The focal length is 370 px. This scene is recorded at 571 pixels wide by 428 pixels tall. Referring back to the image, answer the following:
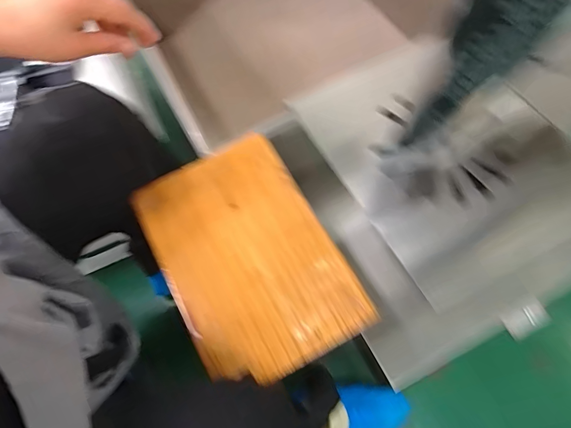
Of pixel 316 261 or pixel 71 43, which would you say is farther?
pixel 316 261

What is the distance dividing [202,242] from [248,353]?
0.501ft

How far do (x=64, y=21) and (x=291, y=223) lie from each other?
31.2 cm

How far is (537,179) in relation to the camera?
0.69 meters

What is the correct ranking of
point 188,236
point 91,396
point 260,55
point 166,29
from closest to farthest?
point 91,396
point 188,236
point 260,55
point 166,29

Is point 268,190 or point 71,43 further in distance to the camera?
point 268,190

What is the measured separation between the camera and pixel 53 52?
0.32 metres

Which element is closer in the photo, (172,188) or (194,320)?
(194,320)

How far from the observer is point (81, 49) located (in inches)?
12.85

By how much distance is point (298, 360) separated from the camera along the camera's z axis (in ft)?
1.38

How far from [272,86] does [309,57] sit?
0.14m

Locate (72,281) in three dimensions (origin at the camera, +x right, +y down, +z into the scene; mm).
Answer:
(-276, 88, 473)

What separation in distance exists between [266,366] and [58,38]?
14.70 inches

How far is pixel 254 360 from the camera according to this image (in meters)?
0.41

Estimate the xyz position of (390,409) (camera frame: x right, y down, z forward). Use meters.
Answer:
(0.183, 0.341, 0.636)

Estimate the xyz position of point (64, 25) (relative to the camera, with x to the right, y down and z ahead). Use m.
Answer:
(-0.184, -0.157, 0.304)

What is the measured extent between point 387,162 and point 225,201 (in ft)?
0.72

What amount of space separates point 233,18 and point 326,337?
1010 mm

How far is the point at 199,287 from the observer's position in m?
0.45

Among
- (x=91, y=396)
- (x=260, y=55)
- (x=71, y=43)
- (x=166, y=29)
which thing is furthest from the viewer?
(x=166, y=29)

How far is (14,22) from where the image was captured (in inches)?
11.25

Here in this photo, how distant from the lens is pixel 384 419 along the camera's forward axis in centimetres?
63.4

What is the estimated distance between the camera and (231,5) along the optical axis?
3.663ft
